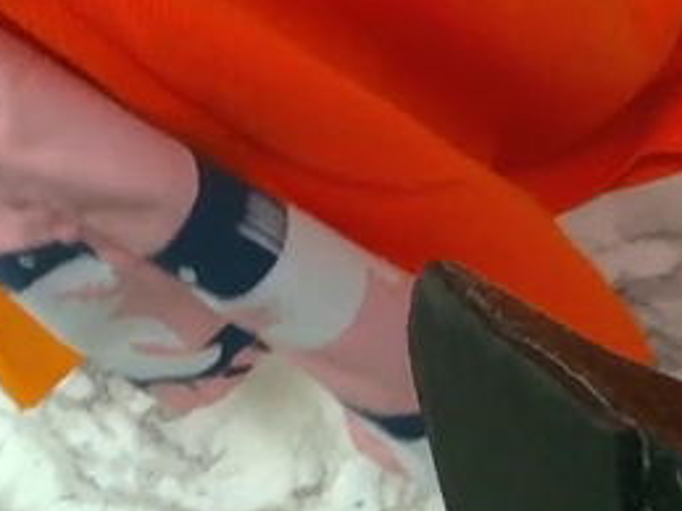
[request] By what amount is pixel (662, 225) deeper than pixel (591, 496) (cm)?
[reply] Approximately 33.0 centimetres.
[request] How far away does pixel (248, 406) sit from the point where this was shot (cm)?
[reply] Approximately 50.6 centimetres.
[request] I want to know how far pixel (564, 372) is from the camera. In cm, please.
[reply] Approximately 10.9 centimetres.
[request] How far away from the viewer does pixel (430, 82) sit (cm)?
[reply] Approximately 35.2 centimetres.
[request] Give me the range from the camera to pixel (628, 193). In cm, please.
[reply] Approximately 44.0 centimetres.
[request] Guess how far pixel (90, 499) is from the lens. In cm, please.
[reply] Approximately 54.2 centimetres.
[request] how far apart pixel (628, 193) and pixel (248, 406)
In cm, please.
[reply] Approximately 18.0 centimetres.
